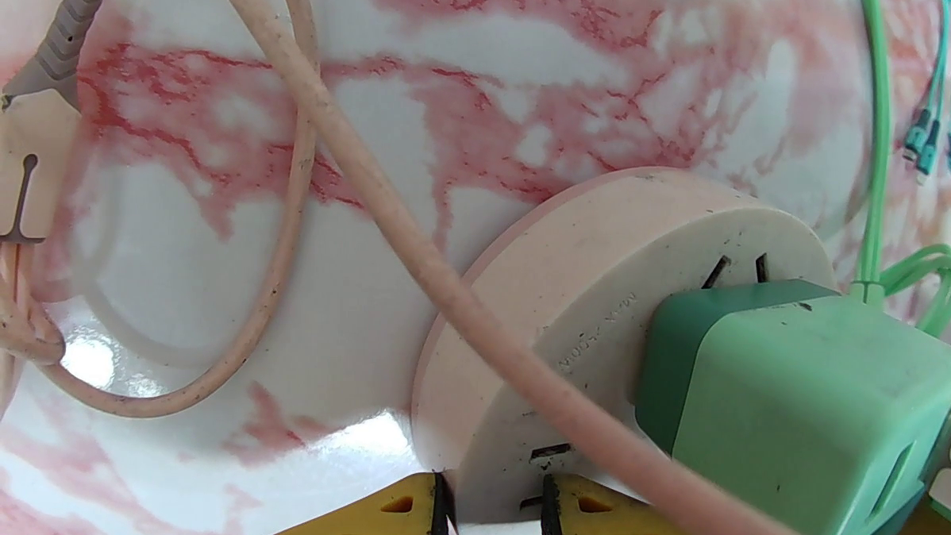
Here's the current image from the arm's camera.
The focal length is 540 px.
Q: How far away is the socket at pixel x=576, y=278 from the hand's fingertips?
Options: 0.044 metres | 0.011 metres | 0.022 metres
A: 0.044 metres
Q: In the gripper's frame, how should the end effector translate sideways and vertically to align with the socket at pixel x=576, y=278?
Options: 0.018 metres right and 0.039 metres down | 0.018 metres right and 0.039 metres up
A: 0.018 metres right and 0.039 metres up
